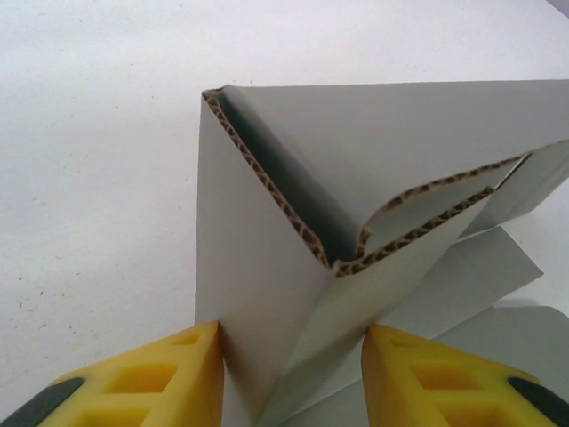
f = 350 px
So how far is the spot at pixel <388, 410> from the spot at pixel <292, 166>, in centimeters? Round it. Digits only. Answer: 5
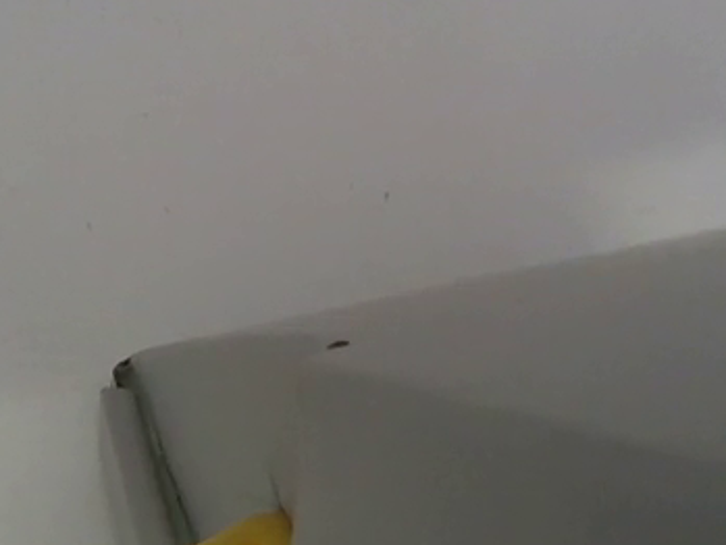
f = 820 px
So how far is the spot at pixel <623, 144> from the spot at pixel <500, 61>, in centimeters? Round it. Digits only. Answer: 5
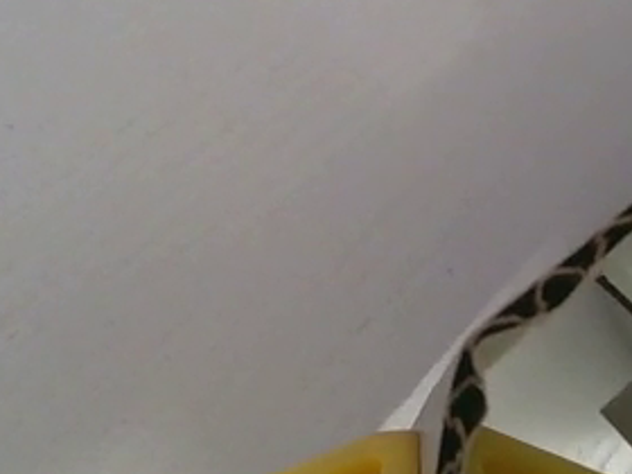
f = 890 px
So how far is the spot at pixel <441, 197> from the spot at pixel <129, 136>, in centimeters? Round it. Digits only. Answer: 5
